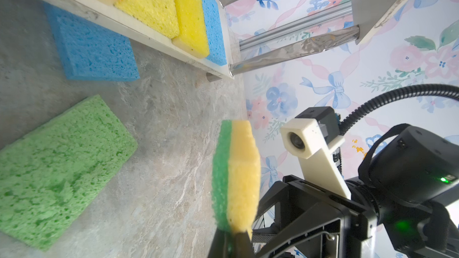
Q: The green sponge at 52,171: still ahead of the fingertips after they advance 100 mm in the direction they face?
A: no
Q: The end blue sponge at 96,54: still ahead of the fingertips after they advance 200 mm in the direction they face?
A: no
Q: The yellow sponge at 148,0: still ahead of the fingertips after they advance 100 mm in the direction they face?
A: yes
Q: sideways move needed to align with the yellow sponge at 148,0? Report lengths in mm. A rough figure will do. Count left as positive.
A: 83
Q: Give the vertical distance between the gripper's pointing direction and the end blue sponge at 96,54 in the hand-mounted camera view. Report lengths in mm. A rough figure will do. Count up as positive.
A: 77
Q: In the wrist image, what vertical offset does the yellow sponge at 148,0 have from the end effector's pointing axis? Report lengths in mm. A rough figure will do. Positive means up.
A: 124
